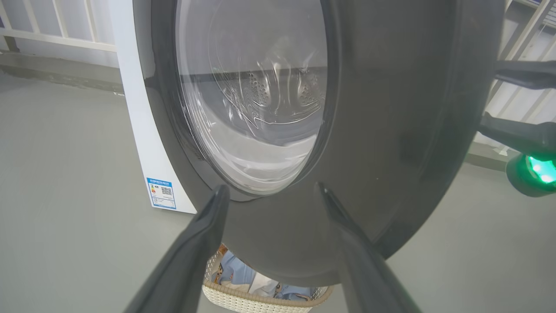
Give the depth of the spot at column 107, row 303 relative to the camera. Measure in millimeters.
~417 millimeters.
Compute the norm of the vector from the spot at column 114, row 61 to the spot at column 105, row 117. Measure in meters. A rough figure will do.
~0.48 meters.
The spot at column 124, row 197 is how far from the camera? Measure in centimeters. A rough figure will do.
~64 centimeters.
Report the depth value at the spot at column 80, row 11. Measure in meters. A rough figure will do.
~1.04 meters.
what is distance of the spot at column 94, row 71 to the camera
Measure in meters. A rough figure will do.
~1.23 meters.
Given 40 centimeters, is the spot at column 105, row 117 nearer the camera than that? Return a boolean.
False
